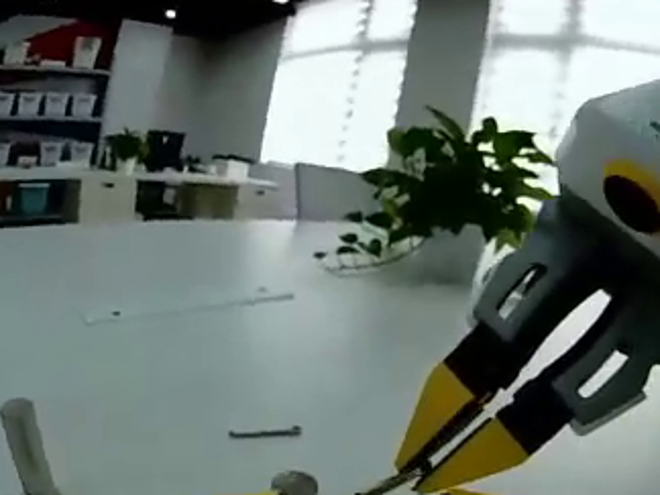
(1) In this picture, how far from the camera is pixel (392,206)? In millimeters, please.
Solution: It's 870 millimeters away.
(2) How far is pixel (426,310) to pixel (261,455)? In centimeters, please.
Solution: It comes to 43.5 centimeters.
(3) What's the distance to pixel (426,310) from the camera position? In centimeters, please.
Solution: 64.5 centimeters from the camera.
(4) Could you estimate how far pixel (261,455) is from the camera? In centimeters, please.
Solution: About 25.8 centimeters.
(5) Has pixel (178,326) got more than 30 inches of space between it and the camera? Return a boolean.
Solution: false
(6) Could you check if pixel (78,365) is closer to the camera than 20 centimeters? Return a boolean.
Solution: false
